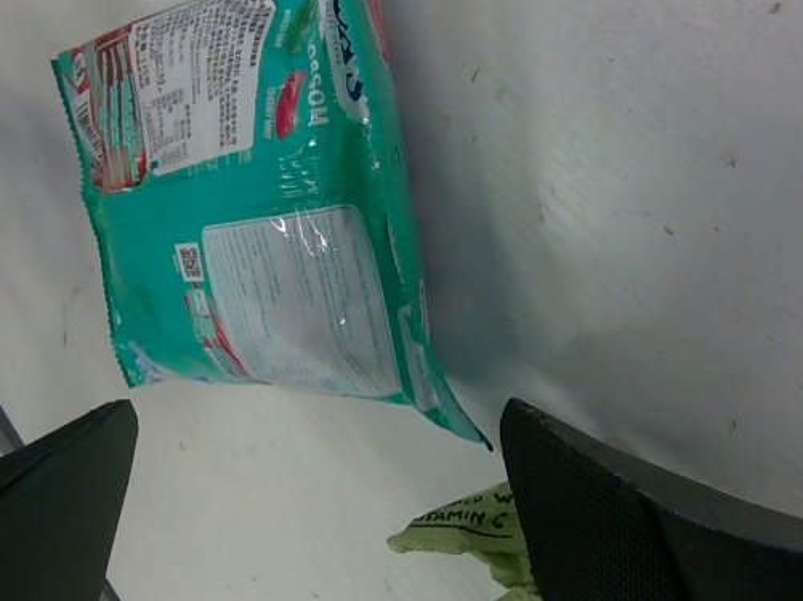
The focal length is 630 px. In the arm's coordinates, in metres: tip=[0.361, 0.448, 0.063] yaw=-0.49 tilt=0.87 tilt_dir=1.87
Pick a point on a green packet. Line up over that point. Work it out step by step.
Green packet: at (480, 524)
Where the gripper would land: (371, 367)
Offset right in the picture: about 0.040 m
Offset up in the picture: about -0.023 m
Picture right, in the arm's axes = (cos(yaw), sin(yaw)) = (cos(-0.49), sin(-0.49)) = (0.882, -0.471)
Picture up, in the arm's axes = (-sin(yaw), cos(yaw)) = (0.471, 0.882)
Move = offset right * picture right + offset up * picture up = 0.040 * (0.882, -0.471) + (-0.023) * (0.471, 0.882) = (0.024, -0.039) m
New position = tip + move = (0.361, 0.448) + (0.024, -0.039) = (0.385, 0.409) m
Distance to move = sqrt(0.024^2 + (-0.039)^2) = 0.046 m
Lined up before the move (within 0.02 m)? 0.046 >= 0.02, so no
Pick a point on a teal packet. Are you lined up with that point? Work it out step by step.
Teal packet: at (234, 124)
Where the gripper would land: (371, 367)
Offset right in the picture: about -0.042 m
Offset up in the picture: about 0.062 m
Picture right, in the arm's axes = (cos(yaw), sin(yaw)) = (cos(-0.49), sin(-0.49)) = (0.882, -0.471)
Picture up, in the arm's axes = (-sin(yaw), cos(yaw)) = (0.471, 0.882)
Move = offset right * picture right + offset up * picture up = -0.042 * (0.882, -0.471) + 0.062 * (0.471, 0.882) = (-0.008, 0.074) m
New position = tip + move = (0.361, 0.448) + (-0.008, 0.074) = (0.353, 0.522) m
Distance to move = sqrt((-0.008)^2 + 0.074^2) = 0.074 m
Lined up (within 0.02 m)? 0.074 >= 0.02, so no
